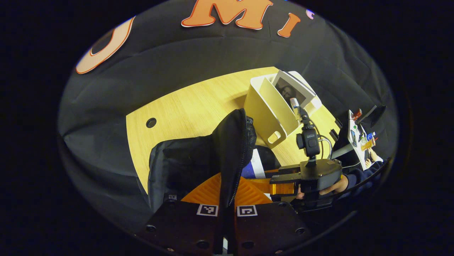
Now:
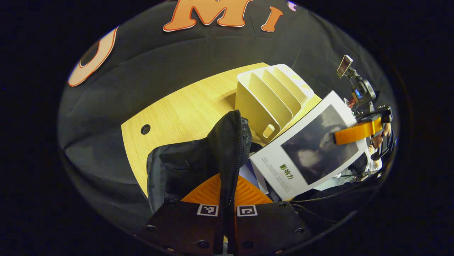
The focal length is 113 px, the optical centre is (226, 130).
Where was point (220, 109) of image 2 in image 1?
[228, 110]
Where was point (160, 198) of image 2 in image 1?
[160, 192]
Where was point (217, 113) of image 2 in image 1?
[225, 113]
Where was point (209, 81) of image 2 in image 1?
[220, 80]
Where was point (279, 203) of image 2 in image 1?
on the gripper
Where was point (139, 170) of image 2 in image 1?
[140, 163]
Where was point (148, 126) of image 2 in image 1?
[154, 119]
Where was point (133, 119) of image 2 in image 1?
[139, 111]
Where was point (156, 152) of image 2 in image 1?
[160, 146]
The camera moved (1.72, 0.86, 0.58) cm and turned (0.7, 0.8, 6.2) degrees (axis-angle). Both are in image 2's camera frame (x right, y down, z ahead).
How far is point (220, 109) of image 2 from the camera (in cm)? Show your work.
Match in image 1: (228, 110)
Lens distortion: small
With the camera's turn undone = (228, 110) rotated by (-0.7, -0.8, -6.2) degrees = (224, 111)
Shift in x = 224 - 220 = 4 px, too small to triangulate
Estimated depth: about 49.0 cm
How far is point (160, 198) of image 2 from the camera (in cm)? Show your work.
Match in image 1: (160, 192)
Lens distortion: too large to triangulate
Estimated depth: about 23.0 cm
